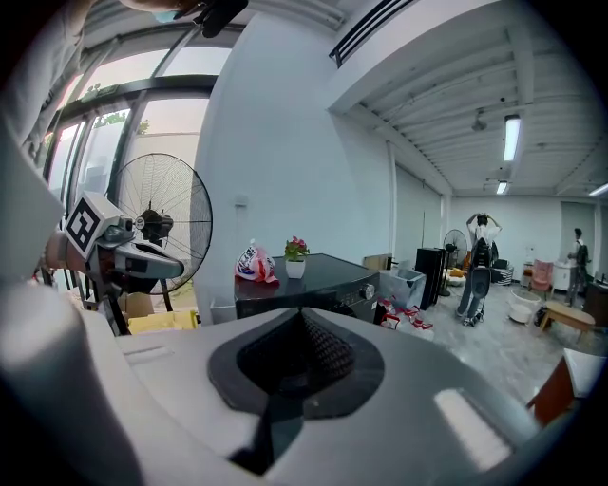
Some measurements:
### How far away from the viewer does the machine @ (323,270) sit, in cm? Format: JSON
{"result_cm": 62.6}

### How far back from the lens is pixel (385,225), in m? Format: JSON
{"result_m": 1.736}

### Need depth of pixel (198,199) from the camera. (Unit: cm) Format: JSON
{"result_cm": 65.5}

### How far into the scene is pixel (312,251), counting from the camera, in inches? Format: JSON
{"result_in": 50.7}

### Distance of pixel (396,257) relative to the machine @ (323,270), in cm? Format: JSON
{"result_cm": 212.9}

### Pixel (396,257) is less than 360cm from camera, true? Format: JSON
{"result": true}

